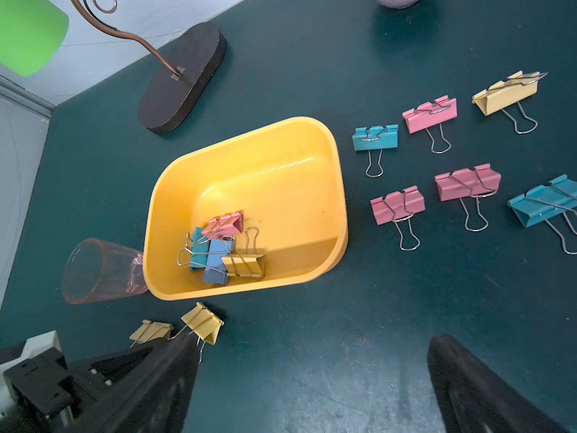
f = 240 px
Need depth of the point at 86,328 from the camera.
A) 10.1 inches B) 15.9 inches
B
How far is the point at 107,383 from where the picture was taken?
A) 3.2 inches B) 8.3 inches C) 5.1 inches
B
Camera-to-point at 538,109 range?
A) 14.1 inches B) 9.1 inches
B
Based on this photo, what's the distance between the point at 86,328 and the point at 360,342?
A) 16.5 inches B) 31.7 inches C) 60.8 inches D) 116.7 inches
A
Tell me whether the point at 194,153 is closer to the camera than the point at 573,271.
A) Yes B) No
B
How far is the point at 107,383 away from the point at 194,153?
A) 6.3 inches B) 9.1 inches C) 13.3 inches D) 19.4 inches
B
Estimate the real-world distance between the point at 538,109 and the point at 311,332.
A) 12.8 inches B) 44.5 inches C) 19.4 inches D) 29.3 inches
A
